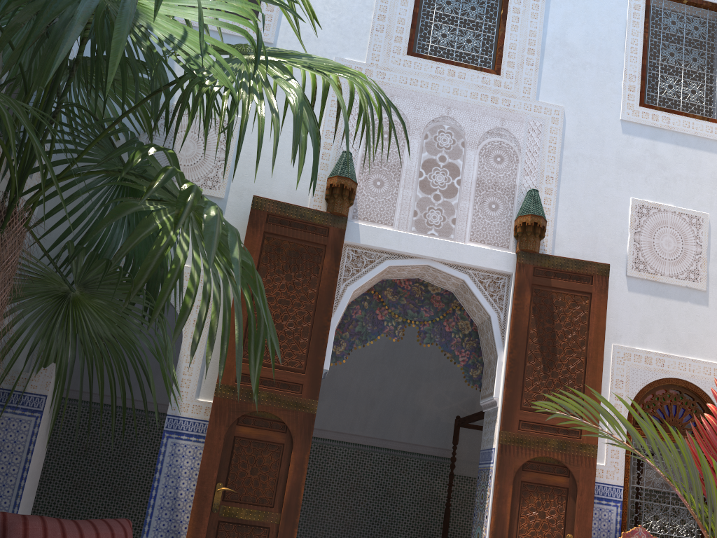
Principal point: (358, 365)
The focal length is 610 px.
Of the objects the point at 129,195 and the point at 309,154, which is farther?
the point at 309,154

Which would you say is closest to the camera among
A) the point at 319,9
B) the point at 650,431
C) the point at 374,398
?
the point at 650,431

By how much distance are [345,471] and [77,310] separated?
140 inches

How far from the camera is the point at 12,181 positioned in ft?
7.24

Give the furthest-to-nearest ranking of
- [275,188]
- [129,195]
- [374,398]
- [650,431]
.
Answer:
[374,398]
[275,188]
[129,195]
[650,431]

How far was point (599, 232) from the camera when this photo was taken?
13.1 feet

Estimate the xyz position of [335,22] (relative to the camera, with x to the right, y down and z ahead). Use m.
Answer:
(-0.15, -2.26, 4.03)

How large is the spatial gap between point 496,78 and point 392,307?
66.6 inches

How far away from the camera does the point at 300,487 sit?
3.37m

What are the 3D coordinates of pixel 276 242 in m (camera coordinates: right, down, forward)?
(-0.48, -0.72, 3.59)

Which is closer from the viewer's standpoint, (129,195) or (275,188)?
(129,195)

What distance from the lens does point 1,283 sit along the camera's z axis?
2281 mm

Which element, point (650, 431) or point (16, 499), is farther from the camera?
point (16, 499)

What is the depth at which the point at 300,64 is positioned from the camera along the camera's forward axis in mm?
2430

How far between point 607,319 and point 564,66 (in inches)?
70.2

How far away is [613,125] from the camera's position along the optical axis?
4.15 m

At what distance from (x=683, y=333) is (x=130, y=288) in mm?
3323

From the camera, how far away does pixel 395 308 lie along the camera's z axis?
3995mm

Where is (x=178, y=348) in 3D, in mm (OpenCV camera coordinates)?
(-1832, -178, 6255)

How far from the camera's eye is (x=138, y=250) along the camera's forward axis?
3.37 meters

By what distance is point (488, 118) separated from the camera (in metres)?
4.03

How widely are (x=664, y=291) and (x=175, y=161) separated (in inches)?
125

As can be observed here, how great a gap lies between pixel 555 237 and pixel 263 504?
246 cm
